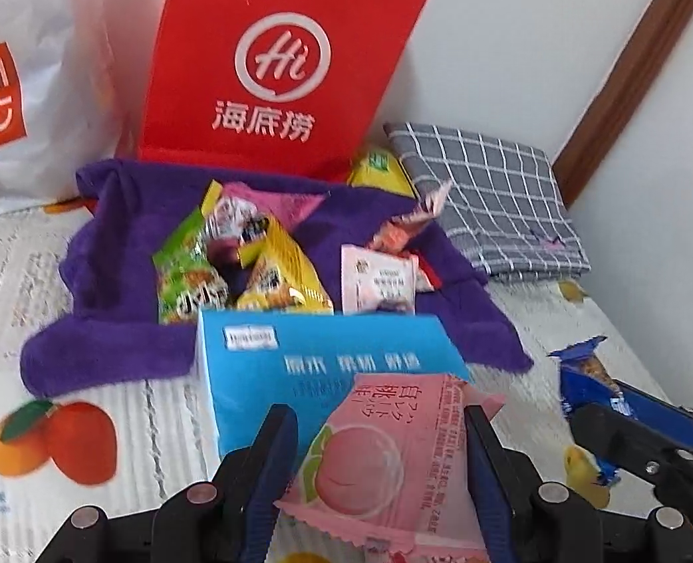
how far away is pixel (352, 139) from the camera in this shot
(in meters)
I'd estimate 0.405 meters.
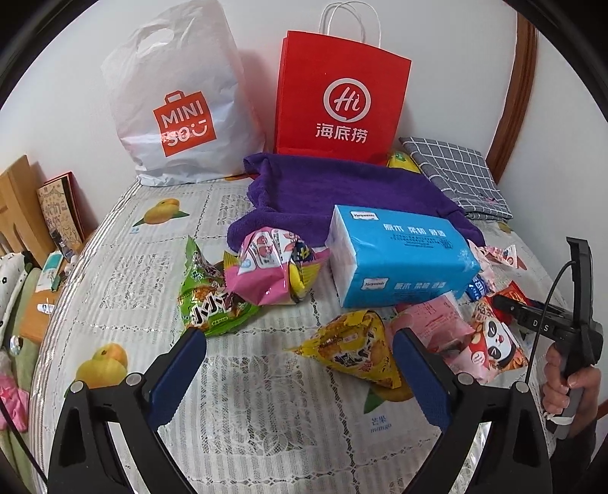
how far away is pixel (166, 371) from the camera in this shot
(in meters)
I'd estimate 0.071 meters.
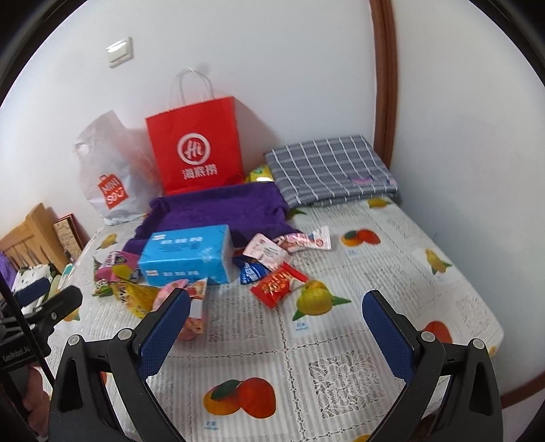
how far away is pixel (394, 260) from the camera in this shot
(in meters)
I'd estimate 0.329 meters.
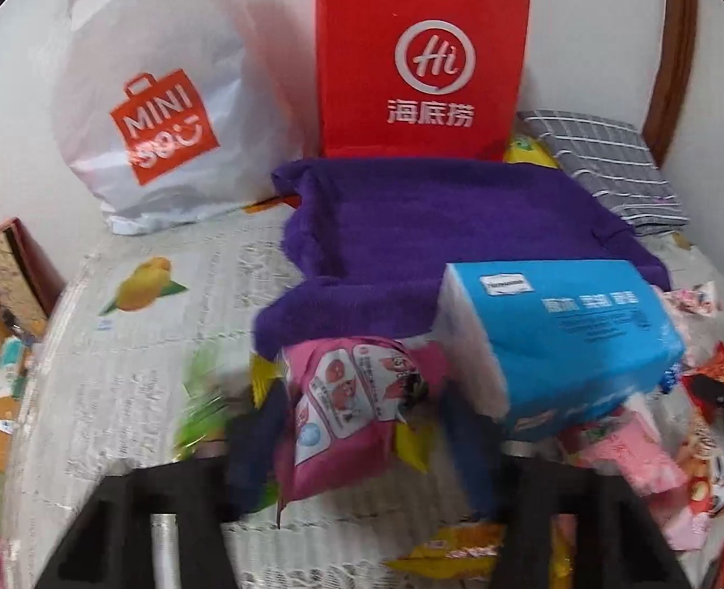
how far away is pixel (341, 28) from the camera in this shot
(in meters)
I'd estimate 0.229 meters.
